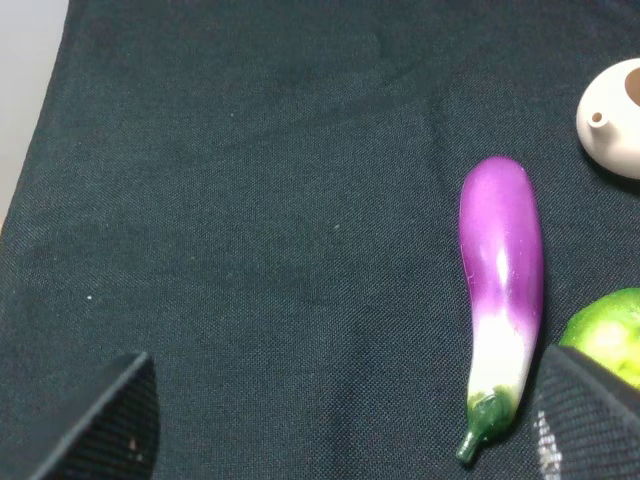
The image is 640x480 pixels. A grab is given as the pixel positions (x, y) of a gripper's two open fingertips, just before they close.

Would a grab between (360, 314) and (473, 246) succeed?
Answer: No

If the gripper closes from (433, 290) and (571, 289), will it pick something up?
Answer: Yes

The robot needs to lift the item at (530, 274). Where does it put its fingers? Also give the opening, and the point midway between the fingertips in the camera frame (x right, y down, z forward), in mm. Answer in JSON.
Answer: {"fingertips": [[445, 294], [556, 305]], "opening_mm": 67, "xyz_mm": [112, 39, 379]}

